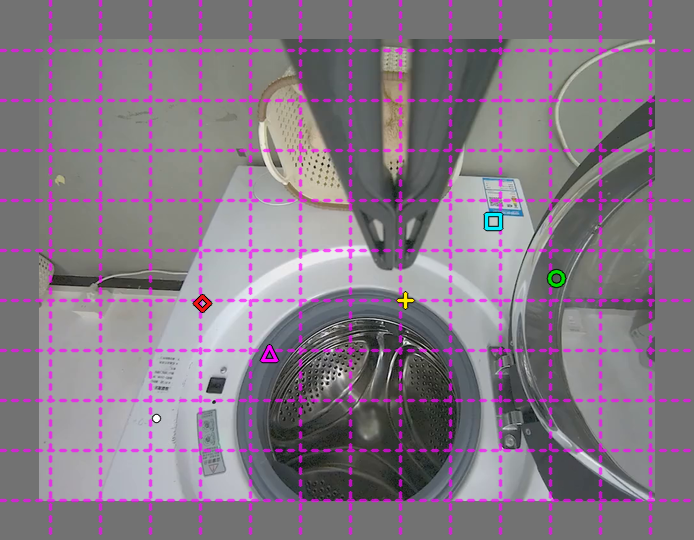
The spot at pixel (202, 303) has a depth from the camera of 51.0cm.
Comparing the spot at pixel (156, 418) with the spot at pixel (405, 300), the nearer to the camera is the spot at pixel (156, 418).
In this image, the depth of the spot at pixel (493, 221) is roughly 56.4cm.
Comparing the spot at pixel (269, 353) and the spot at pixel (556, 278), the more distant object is the spot at pixel (269, 353).
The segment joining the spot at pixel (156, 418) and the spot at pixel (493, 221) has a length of 61.0cm.
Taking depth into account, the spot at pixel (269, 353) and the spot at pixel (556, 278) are 39.8cm apart.
